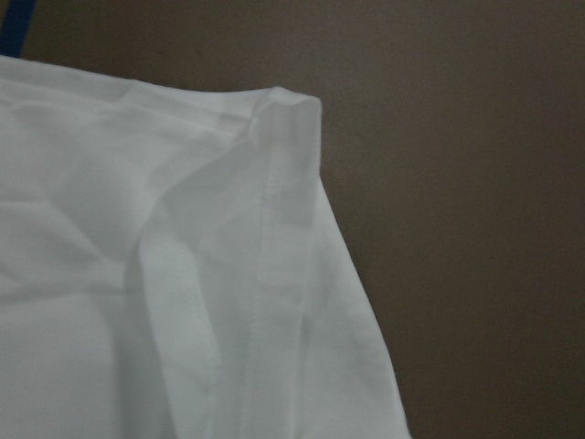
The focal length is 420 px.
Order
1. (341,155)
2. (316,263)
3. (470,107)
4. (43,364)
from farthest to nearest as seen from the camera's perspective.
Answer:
(470,107) > (341,155) > (316,263) > (43,364)

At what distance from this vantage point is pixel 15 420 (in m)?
0.14

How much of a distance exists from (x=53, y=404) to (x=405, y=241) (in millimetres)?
159

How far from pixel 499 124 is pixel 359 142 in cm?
8.9

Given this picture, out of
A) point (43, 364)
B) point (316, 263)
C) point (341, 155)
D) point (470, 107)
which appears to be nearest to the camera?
point (43, 364)

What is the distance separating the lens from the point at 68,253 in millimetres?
161

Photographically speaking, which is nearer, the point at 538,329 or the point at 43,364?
the point at 43,364

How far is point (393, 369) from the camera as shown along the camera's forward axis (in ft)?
0.61

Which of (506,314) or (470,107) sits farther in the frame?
(470,107)

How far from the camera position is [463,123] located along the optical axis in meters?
0.23

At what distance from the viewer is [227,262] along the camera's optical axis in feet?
0.57

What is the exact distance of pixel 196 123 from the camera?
7.42 inches

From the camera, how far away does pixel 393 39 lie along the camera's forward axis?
0.770 ft

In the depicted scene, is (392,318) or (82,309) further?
(392,318)

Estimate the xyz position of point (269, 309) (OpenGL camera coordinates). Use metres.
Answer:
(-0.010, -0.038, -0.174)

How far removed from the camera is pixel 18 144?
167mm

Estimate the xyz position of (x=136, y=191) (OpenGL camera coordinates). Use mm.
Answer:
(-64, 11, -174)

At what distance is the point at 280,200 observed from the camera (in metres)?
0.19

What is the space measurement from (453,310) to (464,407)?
0.141 feet

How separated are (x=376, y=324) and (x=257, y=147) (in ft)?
0.31

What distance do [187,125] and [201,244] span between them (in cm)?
5.4

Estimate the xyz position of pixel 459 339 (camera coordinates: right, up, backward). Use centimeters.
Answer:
(7.8, -5.7, -19.8)
